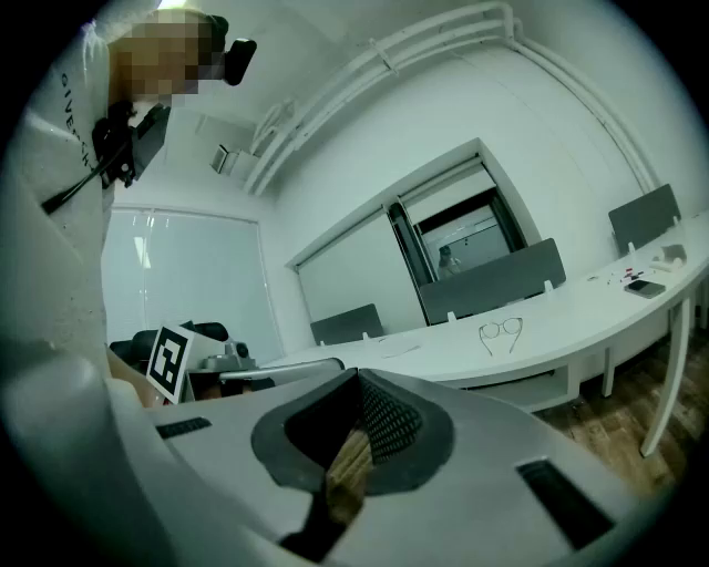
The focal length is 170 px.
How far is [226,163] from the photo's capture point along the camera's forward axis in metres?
1.50

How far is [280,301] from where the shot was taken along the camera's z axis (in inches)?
71.56

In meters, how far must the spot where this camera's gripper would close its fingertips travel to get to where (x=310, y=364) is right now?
0.04

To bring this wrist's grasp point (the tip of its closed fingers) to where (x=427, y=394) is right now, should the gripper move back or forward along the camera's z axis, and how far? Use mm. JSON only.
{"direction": "back", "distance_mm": 41}

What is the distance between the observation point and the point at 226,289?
4.678 feet

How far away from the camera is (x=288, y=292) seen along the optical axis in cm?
191.3

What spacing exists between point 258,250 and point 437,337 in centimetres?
198.1

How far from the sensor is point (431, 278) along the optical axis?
1.24 m

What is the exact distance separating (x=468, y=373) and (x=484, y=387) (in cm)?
5.9

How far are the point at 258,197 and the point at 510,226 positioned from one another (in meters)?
2.76

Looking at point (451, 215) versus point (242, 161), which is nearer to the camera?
point (451, 215)

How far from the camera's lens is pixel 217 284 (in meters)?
1.37

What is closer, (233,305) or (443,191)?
(443,191)

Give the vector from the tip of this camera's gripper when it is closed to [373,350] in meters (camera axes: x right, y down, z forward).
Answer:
(0.101, 0.331, 0.820)

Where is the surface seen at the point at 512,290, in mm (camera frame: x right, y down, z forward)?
(831, 36, 710)

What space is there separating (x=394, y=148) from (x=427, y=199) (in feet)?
1.60

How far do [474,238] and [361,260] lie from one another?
3.415ft

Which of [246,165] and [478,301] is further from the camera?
[246,165]

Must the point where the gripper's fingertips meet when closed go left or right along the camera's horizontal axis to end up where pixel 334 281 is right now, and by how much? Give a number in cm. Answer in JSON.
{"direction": "left", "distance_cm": 23.8}

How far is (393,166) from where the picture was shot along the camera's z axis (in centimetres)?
112.6

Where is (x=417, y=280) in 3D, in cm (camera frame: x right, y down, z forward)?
(48.0, -2.7, 130.7)

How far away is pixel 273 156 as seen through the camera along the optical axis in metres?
1.62

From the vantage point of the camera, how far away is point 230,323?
1.36 meters

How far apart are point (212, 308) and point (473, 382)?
6.259ft

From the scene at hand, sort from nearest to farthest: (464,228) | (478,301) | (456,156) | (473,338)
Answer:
(473,338)
(478,301)
(456,156)
(464,228)

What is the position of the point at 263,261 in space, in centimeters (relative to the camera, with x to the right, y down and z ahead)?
(-109.8, -25.8, 178.7)

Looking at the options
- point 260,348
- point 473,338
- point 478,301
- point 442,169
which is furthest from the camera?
point 260,348
